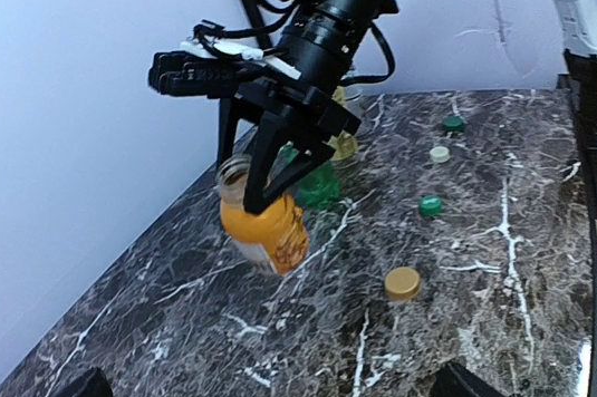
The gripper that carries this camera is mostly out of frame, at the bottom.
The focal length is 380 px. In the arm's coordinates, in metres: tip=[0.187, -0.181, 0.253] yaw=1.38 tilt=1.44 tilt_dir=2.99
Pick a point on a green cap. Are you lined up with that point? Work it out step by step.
Green cap: pixel (432, 204)
Spot straight below the gripper: below the image
Error right in the image ≈ 0.146 m
Error up in the image ≈ 0.338 m
Image right, in the arm's axes = (cos(yaw), sin(yaw)) = (cos(1.38), sin(1.38)) = (0.190, 0.982)
Image up, in the arm's axes = (-sin(yaw), cos(yaw)) = (-0.982, 0.190)
Move = error right × image right + error up × image up = 0.146 × (0.190, 0.982) + 0.338 × (-0.982, 0.190) = (-0.304, 0.208) m
Target = tip + move = (0.187, -0.181) + (-0.304, 0.208) = (-0.117, 0.027) m
Length of the move = √((-0.304)² + 0.208²) = 0.368 m
Lined up (within 0.02 m)? 0.368 ≥ 0.02, so no
